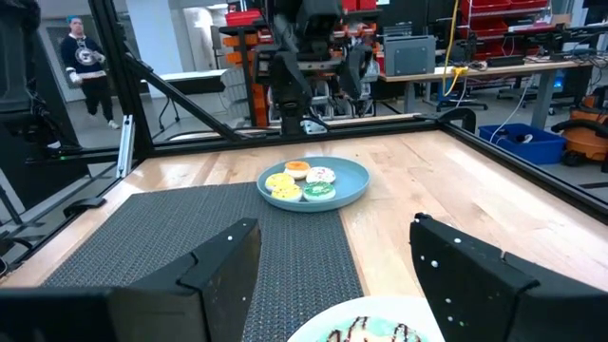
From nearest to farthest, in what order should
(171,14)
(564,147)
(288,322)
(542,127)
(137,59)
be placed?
(288,322), (137,59), (564,147), (542,127), (171,14)

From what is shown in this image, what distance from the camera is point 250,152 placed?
0.703m

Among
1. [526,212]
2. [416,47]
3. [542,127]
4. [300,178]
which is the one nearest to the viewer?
[526,212]

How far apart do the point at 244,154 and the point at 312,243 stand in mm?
376

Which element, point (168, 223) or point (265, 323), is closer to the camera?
point (265, 323)

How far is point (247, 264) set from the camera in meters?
0.085

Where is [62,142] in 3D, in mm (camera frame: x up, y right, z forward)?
(76, -611, 764)

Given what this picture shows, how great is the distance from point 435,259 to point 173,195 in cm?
50.3

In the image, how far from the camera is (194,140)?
0.766 m

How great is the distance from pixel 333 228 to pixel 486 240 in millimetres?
176

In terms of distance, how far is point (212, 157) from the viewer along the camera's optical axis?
0.688 metres

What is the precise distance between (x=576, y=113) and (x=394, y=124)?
268.7 cm

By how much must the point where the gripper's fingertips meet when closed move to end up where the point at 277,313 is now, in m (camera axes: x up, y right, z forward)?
(-0.108, -0.037, 0.168)

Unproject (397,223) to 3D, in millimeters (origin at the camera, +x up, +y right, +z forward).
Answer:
(-64, 116, 394)

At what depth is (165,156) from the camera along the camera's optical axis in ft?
2.380

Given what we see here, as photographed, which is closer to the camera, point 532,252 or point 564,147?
point 532,252

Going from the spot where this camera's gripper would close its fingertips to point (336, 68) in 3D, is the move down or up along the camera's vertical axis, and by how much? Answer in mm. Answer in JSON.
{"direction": "up", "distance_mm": 172}

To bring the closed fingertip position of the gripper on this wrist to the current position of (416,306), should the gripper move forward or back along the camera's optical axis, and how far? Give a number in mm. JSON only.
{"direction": "forward", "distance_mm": 141}

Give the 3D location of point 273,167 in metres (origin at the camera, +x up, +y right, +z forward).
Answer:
(0.010, -0.059, 0.541)

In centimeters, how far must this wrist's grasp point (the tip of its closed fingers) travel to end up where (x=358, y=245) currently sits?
26.3

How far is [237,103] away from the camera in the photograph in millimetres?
2757

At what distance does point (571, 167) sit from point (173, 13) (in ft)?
15.500

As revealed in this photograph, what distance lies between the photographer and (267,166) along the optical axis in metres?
0.613

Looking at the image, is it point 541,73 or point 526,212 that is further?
point 541,73

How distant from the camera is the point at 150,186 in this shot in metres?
0.568

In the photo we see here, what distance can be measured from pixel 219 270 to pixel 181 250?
34.5 cm

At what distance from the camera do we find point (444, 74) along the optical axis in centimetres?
226.5
